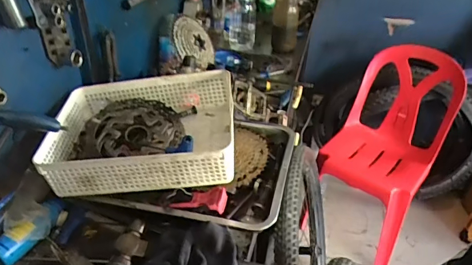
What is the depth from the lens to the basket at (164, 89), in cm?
74.7
